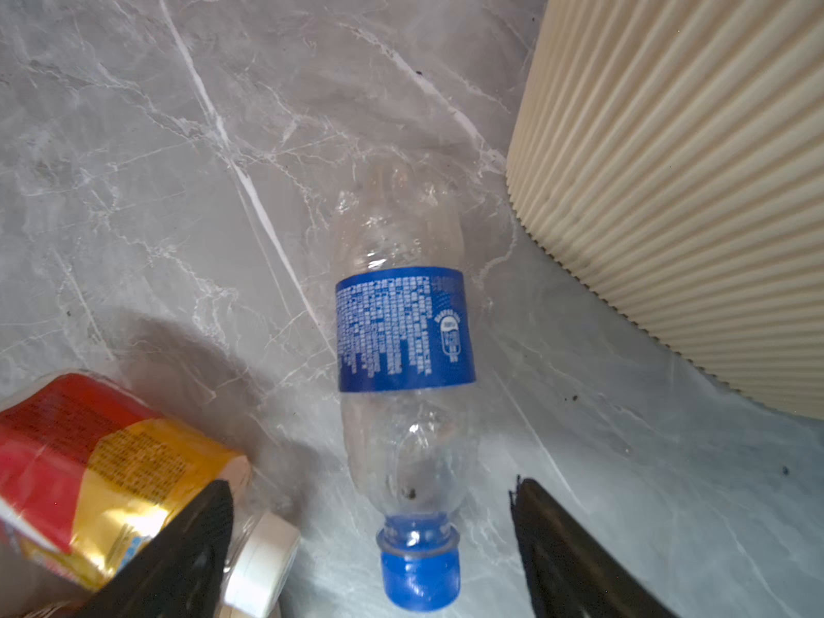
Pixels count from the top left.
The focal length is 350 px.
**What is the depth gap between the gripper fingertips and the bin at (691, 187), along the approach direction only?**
3.2 cm

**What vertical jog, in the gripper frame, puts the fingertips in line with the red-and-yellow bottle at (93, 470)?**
2.2 cm down

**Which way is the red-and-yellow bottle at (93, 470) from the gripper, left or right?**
left

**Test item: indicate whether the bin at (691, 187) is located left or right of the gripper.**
right

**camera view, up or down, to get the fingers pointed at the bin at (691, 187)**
up

